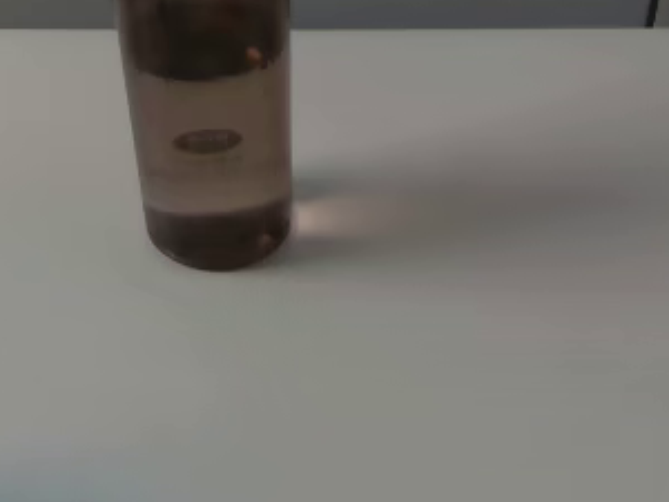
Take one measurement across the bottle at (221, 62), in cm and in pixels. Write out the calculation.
Real span ≈ 6.2 cm
Endpoints: (122, 63), (287, 62)
Apparent span = sqrt((287 - 122)^2 + (63 - 62)^2) = 165 px
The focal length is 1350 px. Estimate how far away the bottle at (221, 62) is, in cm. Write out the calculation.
Distance = focal length * real span / apparent span = 1350 * 6.2 / 165 = 50.7 cm
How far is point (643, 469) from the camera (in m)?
0.48
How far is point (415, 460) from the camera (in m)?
0.48
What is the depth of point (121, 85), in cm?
64.4
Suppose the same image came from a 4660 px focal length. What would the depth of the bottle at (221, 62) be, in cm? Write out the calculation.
Distance = focal length * real span / apparent span = 4660 * 6.2 / 165 = 175.1 cm
